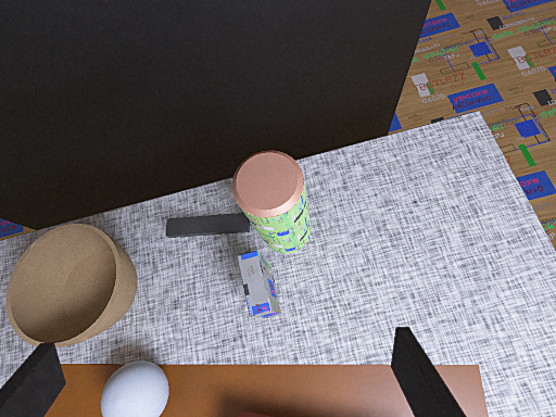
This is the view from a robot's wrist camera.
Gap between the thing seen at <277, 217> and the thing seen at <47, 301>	5.2 inches
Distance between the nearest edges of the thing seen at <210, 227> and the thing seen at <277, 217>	0.6 inches
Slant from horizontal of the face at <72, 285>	1°
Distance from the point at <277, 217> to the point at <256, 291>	2.7 inches
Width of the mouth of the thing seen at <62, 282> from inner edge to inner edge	4.3 inches
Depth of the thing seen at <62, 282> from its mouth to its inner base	2.1 inches
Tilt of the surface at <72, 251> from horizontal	72°
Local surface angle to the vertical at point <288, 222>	0°
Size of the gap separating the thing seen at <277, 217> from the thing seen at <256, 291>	0.6 inches
